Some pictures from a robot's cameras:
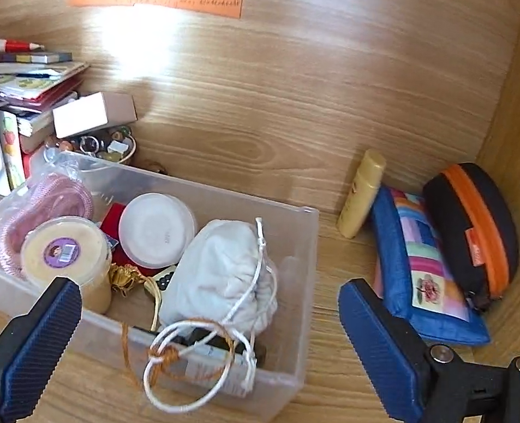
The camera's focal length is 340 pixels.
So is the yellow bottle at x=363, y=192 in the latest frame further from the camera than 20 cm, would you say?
Yep
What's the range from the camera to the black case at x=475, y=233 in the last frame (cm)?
Roughly 25.8 cm
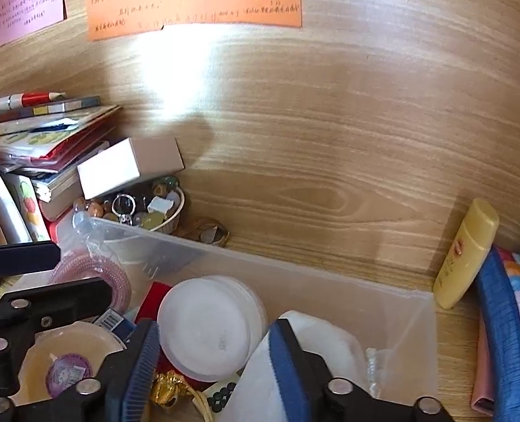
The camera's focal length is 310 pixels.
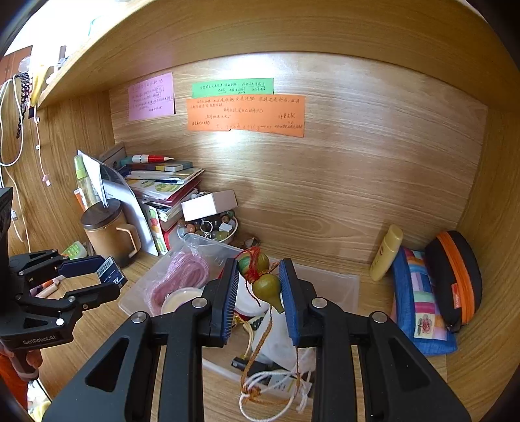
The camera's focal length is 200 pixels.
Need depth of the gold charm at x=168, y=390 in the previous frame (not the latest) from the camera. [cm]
Roughly 16.2 cm
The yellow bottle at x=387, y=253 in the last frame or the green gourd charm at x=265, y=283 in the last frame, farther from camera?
The yellow bottle
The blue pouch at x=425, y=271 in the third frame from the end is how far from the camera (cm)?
Roughly 27.5 cm
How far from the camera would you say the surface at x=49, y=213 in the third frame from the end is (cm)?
Roughly 23.5 cm
